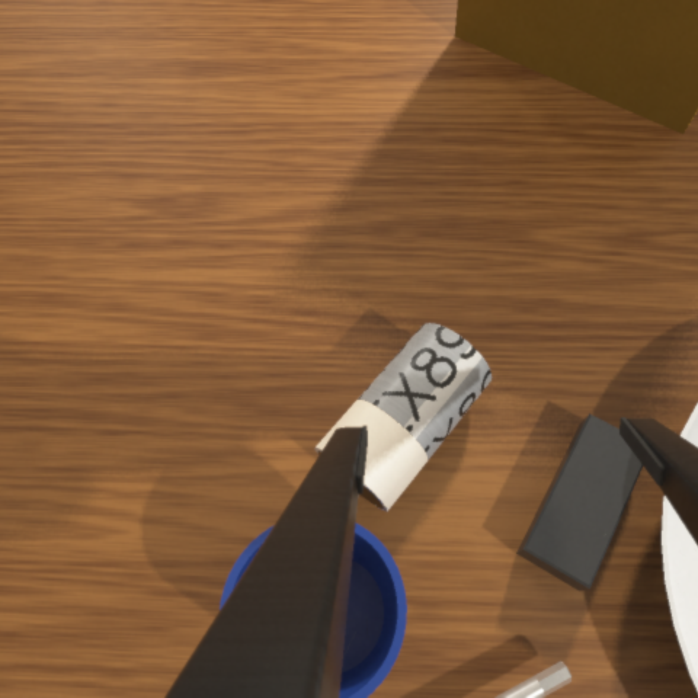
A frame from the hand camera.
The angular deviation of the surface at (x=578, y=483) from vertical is 90 deg.
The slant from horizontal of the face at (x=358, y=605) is 0 deg.
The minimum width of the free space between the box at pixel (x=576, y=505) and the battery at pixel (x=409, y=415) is 3.6 cm.
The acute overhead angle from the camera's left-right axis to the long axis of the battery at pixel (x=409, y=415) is 49 deg.
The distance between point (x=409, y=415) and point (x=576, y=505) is 6.5 cm.
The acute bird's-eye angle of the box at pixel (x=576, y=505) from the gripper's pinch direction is 58 deg.
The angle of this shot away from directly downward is 25 deg.
